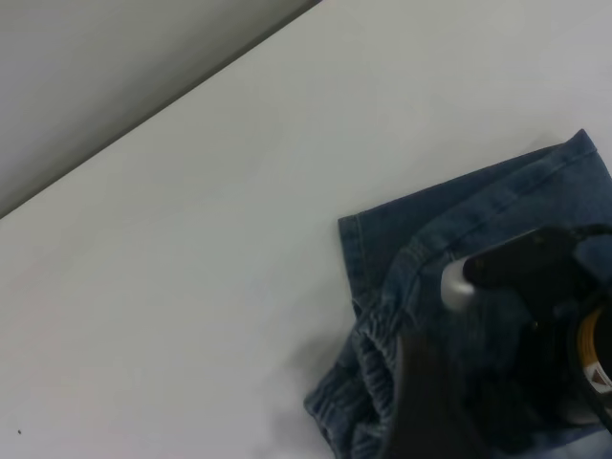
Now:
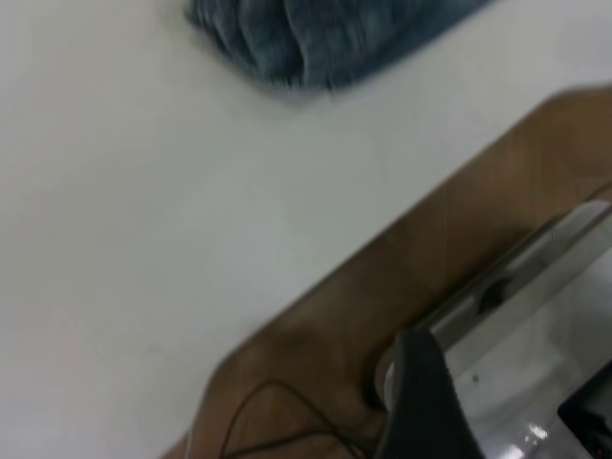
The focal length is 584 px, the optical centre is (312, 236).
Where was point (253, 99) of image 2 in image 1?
out of view
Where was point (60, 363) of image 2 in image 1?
out of view
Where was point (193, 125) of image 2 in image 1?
out of view
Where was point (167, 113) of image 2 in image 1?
out of view
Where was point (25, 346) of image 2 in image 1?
out of view
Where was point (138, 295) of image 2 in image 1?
out of view
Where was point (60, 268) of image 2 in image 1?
out of view
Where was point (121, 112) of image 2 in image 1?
out of view
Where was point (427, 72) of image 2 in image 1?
out of view
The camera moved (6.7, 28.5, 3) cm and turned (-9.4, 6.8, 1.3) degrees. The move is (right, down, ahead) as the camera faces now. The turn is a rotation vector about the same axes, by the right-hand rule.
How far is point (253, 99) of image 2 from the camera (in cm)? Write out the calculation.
Same point in image 1: out of view, so can't triangulate
Estimated depth ≈ 45.6 cm
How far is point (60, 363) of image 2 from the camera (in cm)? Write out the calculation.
Same point in image 1: out of view, so can't triangulate
Estimated depth ≈ 40.6 cm
